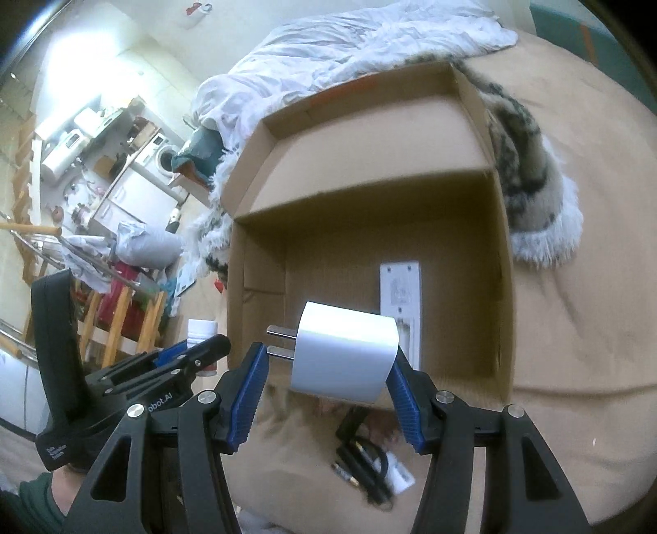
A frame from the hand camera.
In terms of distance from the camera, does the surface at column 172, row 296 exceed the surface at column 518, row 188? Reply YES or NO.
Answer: YES.
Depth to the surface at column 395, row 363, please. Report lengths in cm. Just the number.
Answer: 9.9
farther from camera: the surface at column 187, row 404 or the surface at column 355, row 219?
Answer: surface at column 355, row 219
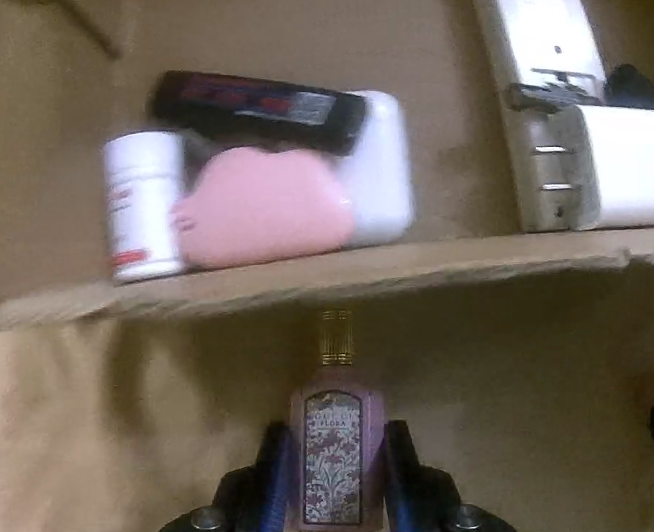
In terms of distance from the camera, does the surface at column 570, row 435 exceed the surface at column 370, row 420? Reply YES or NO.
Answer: YES.
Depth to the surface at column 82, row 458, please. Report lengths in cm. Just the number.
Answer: 13.0
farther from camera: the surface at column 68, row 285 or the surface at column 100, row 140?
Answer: surface at column 100, row 140
